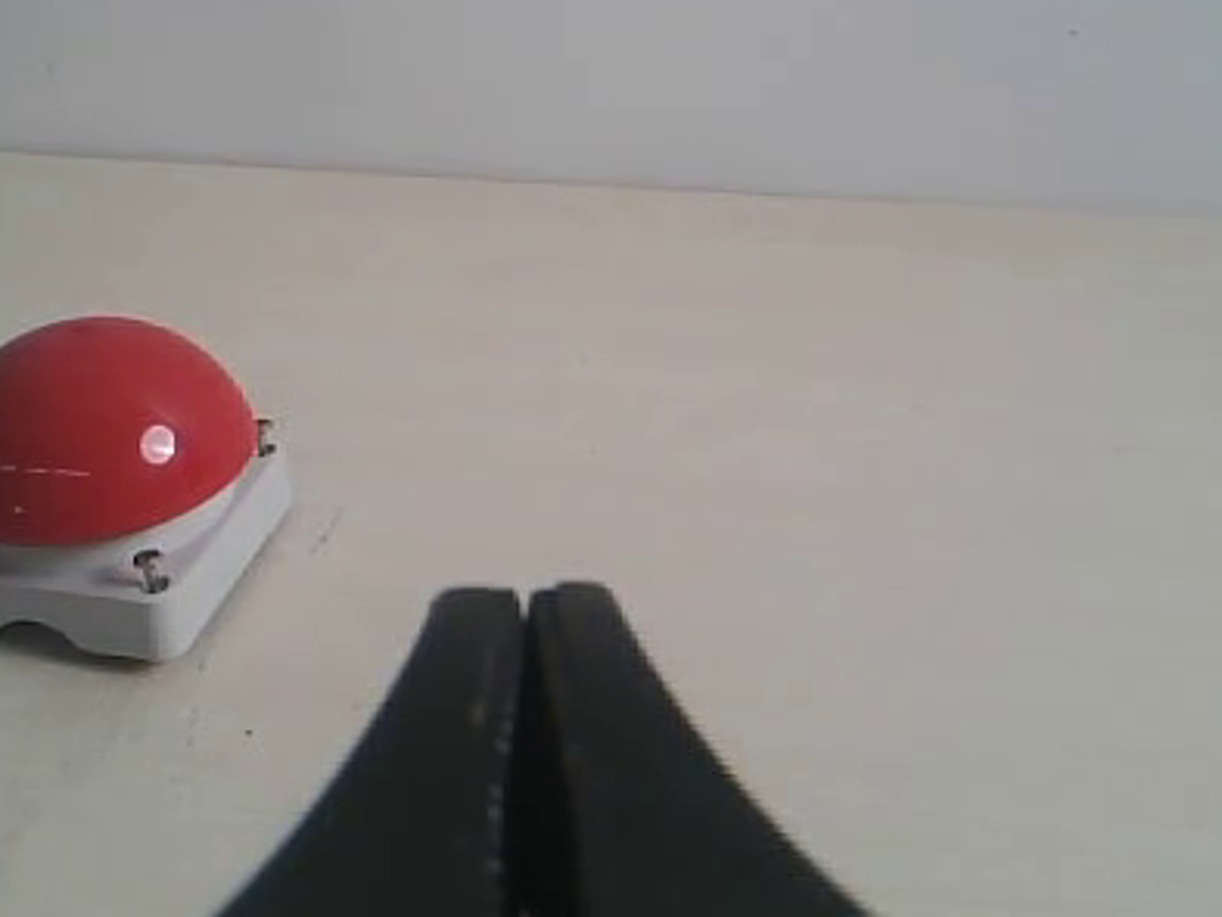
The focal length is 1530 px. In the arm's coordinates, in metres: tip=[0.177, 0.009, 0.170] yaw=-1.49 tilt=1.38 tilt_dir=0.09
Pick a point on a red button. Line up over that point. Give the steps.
Red button: pixel (91, 433)
Spot straight below the gripper: below the image
Error right in the image ≈ -0.112 m
Error up in the image ≈ 0.241 m
Image right, in the arm's axes = (cos(yaw), sin(yaw)) = (cos(-1.49), sin(-1.49)) = (0.081, -0.997)
Image up, in the arm's axes = (-sin(yaw), cos(yaw)) = (0.997, 0.081)
Move = error right × image right + error up × image up = -0.112 × (0.081, -0.997) + 0.241 × (0.997, 0.081) = (0.231, 0.131) m
New position = tip + move = (0.177, 0.009) + (0.231, 0.131) = (0.408, 0.140) m
Distance to move = √(0.231² + 0.131²) = 0.266 m
Already lined up (within 0.02 m)? 0.266 ≥ 0.02, so no
